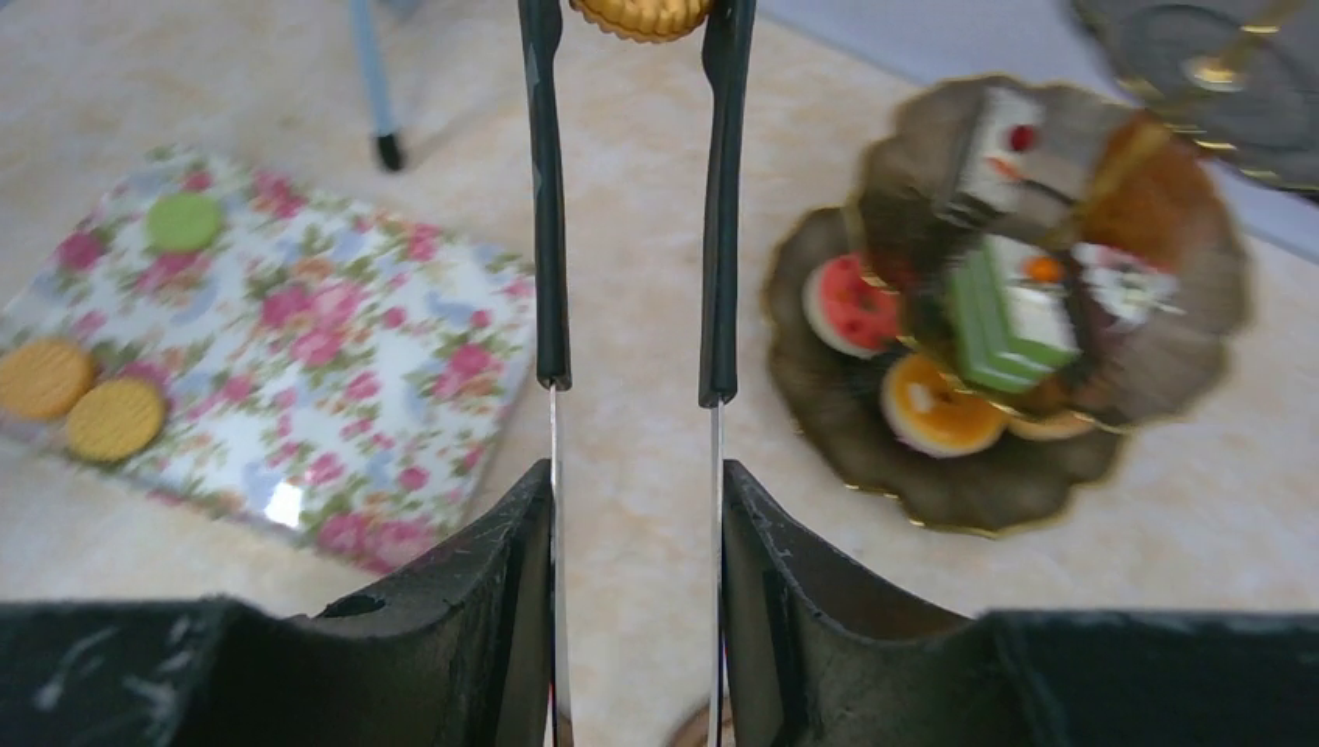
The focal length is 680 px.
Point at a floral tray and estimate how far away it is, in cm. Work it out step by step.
Location: (327, 335)
Opposite edges: (41, 272), (498, 431)
Span in pixels = √((498 - 41)² + (431 - 272)²) = 484 px
Real span ≈ 29.7 cm
Distance from the camera = focal length · real span / span in pixels = 680 · 29.7 / 484 = 41.7 cm
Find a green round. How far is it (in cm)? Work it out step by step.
Location: (185, 217)
Opposite edges: (146, 222), (221, 222)
Span in pixels = 221 - 146 = 75 px
Real span ≈ 4.6 cm
Distance from the camera = focal length · real span / span in pixels = 680 · 4.6 / 75 = 41.7 cm
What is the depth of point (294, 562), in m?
0.365
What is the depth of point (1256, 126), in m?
0.234
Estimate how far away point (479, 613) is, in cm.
7.2
